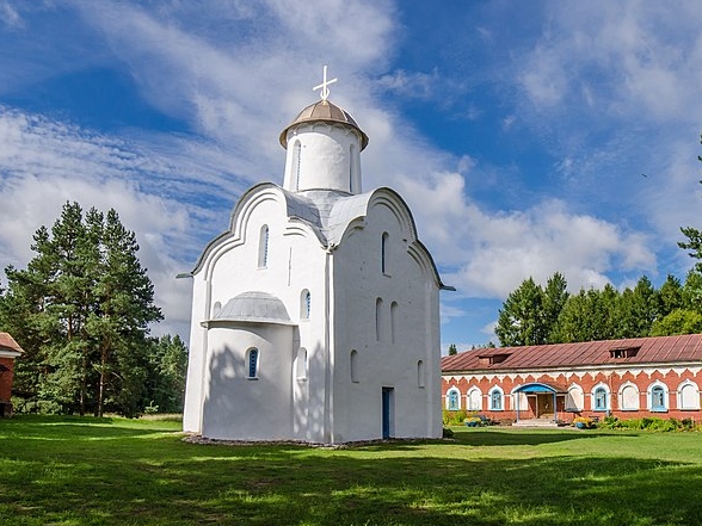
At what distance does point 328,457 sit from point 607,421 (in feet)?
82.7

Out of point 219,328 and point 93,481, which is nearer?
point 93,481

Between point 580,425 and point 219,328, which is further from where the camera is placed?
point 580,425

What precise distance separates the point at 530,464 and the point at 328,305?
7.76 m

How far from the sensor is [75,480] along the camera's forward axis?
32.5 ft

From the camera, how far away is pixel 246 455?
1559 cm

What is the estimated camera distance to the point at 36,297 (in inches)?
1663

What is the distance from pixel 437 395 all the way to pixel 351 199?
7541 millimetres

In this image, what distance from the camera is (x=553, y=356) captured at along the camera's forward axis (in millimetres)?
41911

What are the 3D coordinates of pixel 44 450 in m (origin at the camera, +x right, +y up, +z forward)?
(-6.42, -3.93, 14.12)

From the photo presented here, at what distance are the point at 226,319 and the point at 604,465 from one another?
1136cm

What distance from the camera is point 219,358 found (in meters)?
19.9

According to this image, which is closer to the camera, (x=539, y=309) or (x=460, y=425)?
(x=460, y=425)

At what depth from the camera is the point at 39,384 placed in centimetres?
3969

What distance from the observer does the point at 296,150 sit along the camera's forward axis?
24582mm

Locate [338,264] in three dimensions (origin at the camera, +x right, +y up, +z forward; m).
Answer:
(-0.37, -0.03, 19.88)

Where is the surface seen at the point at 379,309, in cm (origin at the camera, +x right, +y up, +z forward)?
(92, -151, 2161)

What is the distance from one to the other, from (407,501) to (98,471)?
5.27 metres

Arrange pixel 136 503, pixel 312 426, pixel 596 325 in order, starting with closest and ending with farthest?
pixel 136 503 < pixel 312 426 < pixel 596 325

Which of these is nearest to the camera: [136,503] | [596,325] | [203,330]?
[136,503]

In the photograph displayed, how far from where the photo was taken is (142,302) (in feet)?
135

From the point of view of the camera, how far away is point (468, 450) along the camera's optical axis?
18118 mm

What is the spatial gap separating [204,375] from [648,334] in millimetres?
41160
